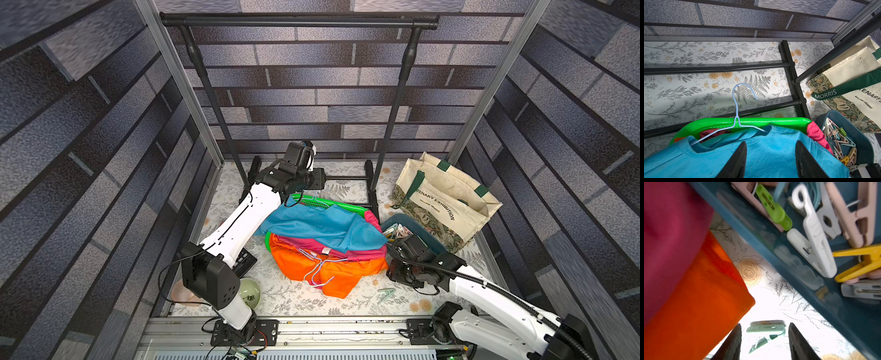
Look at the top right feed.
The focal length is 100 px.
From the hand camera, give the blue t-shirt near (764, 154)'s vertical offset from the gripper centerline.
Answer:
down 6.3 inches
Along the direction of approach, how far does the blue t-shirt near (764, 154) lie ahead of the tips?
Answer:
3.5 inches
Exercise: find the lateral displacement from the fingertips to the blue t-shirt near (764, 154).
Answer:
left 0.5 inches
The green basket near (749, 122) sits on which side of the fingers, left or right?
Answer:
left
how far forward must the claw go to be level with the green basket near (749, 122)
Answer:
4.9 inches
